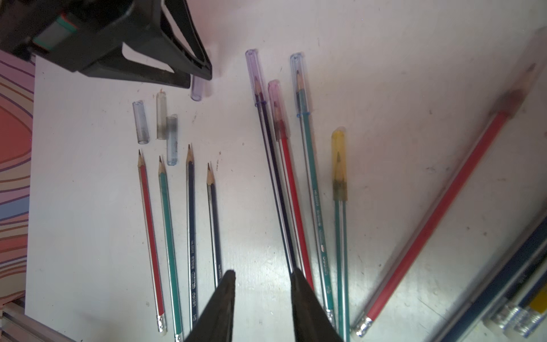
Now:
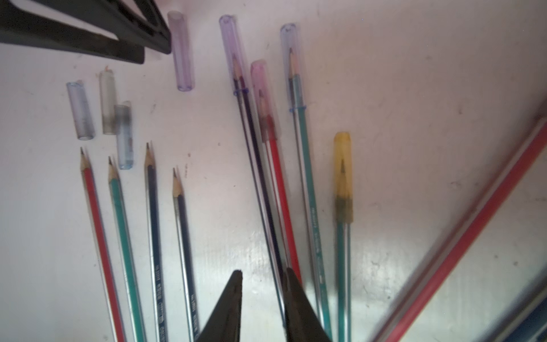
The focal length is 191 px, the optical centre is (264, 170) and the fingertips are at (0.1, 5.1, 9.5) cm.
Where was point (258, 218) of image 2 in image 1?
[272, 200]
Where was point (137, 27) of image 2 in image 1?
[193, 64]
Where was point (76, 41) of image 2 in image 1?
[152, 75]
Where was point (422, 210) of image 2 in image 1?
[404, 190]
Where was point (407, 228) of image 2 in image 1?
[392, 205]
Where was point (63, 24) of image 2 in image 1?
[143, 65]
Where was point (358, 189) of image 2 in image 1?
[351, 175]
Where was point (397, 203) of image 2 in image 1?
[383, 186]
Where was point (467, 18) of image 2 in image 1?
[432, 43]
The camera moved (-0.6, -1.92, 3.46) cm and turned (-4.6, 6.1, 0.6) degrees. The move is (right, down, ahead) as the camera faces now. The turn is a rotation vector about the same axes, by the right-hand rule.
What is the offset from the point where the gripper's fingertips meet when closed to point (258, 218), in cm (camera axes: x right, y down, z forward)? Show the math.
Same point in image 1: (272, 200)
Lens distortion: small
With the camera's turn undone = (272, 200) rotated by (4.6, -6.1, -0.6) degrees = (252, 184)
Shift in y = 184 − 218 = -34 px
Pixels from centre = 184 − 170 = 14 px
Depth = (focal length × move down − pixels from centre × move ahead) / shift = (191 × (-1.92) − 14 × 3.46) / (-34) = (-366.72 − 48.44) / (-34) = -415.16 / (-34) = 12.2 cm
Right of the camera ≈ -0.4 cm
Down from the camera ≈ 2.8 cm
Offset = (right, down, depth) − fingertips = (-0.4, 2.8, 12.2) − (0.1, 5.1, 9.5) = (-0.5, -2.3, 2.7) cm
If I closed now, would that point be between the fingertips? no
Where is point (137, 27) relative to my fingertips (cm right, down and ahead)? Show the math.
Same point in image 1: (193, 64)
Lens distortion: small
With the camera's turn undone = (193, 64) rotated by (4.6, -6.1, -0.6) degrees = (163, 38)
Shift in x = 163 − 137 = 26 px
Pixels from centre = 163 − 264 = -101 px
Depth = (focal length × move right − pixels from centre × move ahead) / shift = (191 × (-0.6) − (-101) × 3.46) / 26 = (-114.6 − (-349.46)) / 26 = 234.86 / 26 = 9.0 cm
Right of the camera ≈ -6.0 cm
Down from the camera ≈ -6.3 cm
Offset = (right, down, depth) − fingertips = (-6.0, -6.3, 9.0) − (0.1, 5.1, 9.5) = (-6.1, -11.4, -0.5) cm
If I closed now, would that point be between the fingertips? no
